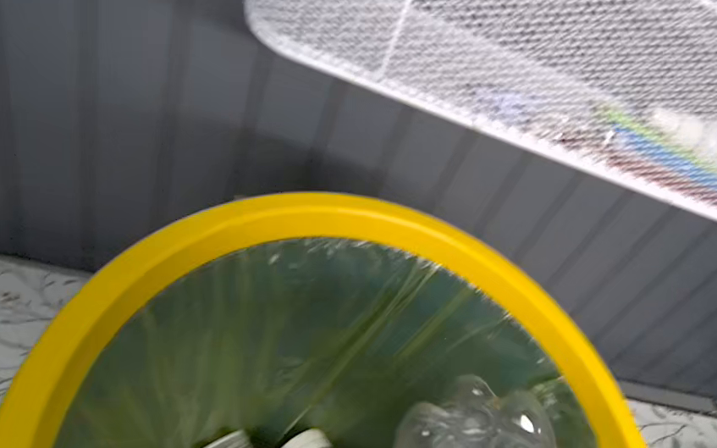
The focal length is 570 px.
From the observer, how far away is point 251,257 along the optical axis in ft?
0.946

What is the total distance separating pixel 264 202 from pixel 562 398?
0.184 meters

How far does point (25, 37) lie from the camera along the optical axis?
0.444 m

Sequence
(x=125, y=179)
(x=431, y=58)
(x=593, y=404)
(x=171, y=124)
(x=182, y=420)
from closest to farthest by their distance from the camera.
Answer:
(x=593, y=404) → (x=431, y=58) → (x=182, y=420) → (x=171, y=124) → (x=125, y=179)

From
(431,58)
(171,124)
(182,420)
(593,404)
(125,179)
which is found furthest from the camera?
(125,179)

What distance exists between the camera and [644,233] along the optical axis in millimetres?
554

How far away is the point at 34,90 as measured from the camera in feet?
1.556

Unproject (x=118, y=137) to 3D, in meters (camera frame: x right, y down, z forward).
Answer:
(-0.188, -0.063, 0.506)

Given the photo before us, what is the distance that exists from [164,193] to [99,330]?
1.093 feet

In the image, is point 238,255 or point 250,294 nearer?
point 238,255

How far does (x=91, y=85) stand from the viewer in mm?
471

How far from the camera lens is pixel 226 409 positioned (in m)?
0.375

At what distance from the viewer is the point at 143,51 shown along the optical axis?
0.453 m

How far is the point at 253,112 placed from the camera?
0.488 m

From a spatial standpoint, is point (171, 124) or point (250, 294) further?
point (171, 124)

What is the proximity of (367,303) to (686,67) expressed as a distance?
0.226 metres

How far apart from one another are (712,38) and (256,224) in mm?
254

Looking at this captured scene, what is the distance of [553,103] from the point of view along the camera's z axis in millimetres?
327

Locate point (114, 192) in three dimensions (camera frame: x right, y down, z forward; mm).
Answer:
(-208, -23, 545)

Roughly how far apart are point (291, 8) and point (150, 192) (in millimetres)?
302

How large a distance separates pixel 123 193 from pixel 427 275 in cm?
33.1

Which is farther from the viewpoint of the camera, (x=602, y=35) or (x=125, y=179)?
(x=125, y=179)

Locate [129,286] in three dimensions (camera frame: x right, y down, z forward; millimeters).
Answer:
(-86, 24, 238)
